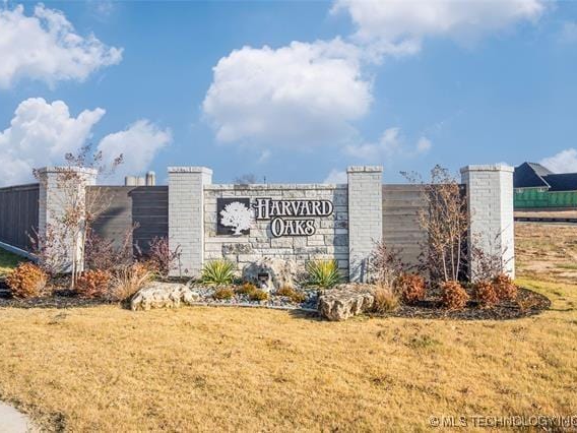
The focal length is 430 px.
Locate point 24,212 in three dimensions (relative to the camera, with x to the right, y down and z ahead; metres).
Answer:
(-8.44, -0.11, 13.73)

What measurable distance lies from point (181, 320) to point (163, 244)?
3957 mm

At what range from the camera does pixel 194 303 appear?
880 cm

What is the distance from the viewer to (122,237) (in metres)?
11.5

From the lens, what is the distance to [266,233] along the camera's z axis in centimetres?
1114

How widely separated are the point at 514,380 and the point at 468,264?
5494mm

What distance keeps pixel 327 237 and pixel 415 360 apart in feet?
17.9

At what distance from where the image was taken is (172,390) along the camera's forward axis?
4.81 meters

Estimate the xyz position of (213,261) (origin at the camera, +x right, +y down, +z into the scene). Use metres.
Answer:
(-1.94, 1.17, 11.12)

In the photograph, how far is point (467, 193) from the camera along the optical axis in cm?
1059

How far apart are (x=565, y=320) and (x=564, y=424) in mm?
3854

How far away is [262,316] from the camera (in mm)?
7886

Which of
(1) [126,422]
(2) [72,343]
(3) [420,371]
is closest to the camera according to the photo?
(1) [126,422]

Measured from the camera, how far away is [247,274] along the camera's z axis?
33.3ft

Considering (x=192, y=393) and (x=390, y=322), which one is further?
(x=390, y=322)

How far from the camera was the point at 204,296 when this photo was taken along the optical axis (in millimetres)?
9242

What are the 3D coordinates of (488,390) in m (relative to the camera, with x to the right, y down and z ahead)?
(2.30, 2.01, 4.94)

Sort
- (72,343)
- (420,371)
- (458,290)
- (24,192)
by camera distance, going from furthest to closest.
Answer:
(24,192), (458,290), (72,343), (420,371)

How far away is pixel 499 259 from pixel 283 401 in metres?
7.64

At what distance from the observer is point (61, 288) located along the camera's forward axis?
1001 centimetres

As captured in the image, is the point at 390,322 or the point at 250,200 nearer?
the point at 390,322

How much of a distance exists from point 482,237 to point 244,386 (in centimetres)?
777
